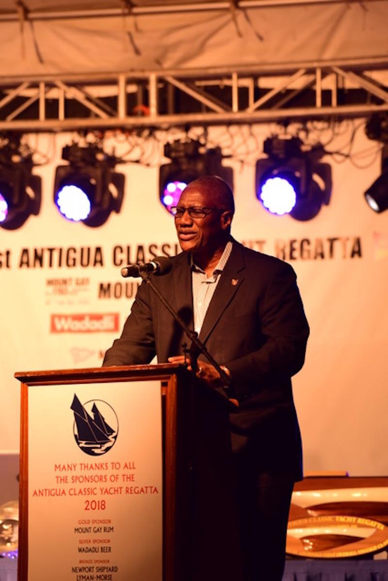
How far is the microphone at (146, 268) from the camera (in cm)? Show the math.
Opposite edges: (120, 272), (172, 264)
Actual size across the line of sight: about 20.6 cm
Size in pixels = sqrt((172 - 120)^2 + (272 - 264)^2) = 53 px
Focal length: about 1880 px
Depth = focal length * actual size / size in pixels = 1880 * 20.6 / 53 = 730.7 cm
